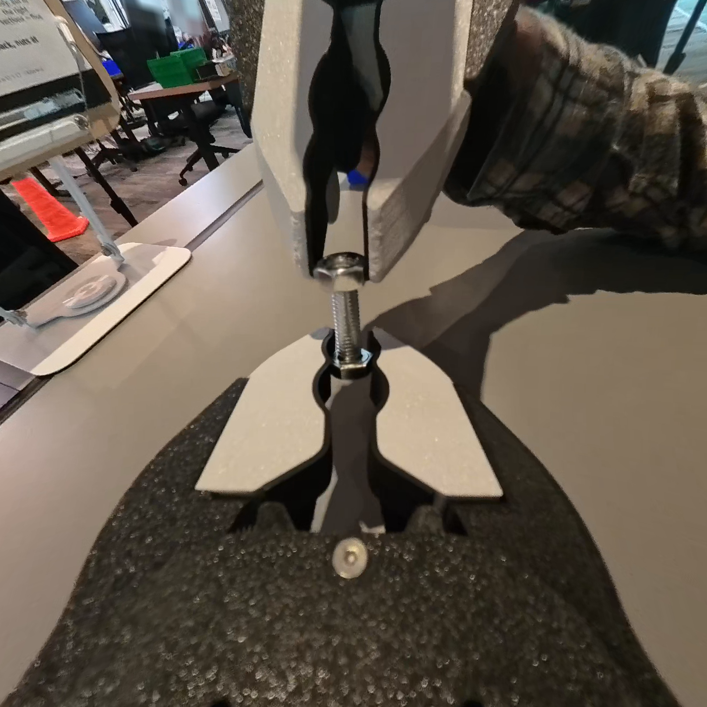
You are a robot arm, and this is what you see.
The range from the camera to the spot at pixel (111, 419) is 258 mm.
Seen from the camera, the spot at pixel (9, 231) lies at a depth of 852 mm.
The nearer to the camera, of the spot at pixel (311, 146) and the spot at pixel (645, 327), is the spot at pixel (311, 146).
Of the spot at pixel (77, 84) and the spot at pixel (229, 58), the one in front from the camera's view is the spot at pixel (77, 84).
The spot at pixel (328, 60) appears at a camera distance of 94 mm.
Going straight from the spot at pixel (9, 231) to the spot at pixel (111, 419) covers 1062 mm.
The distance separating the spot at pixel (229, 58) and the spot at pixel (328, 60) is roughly 2500 mm.
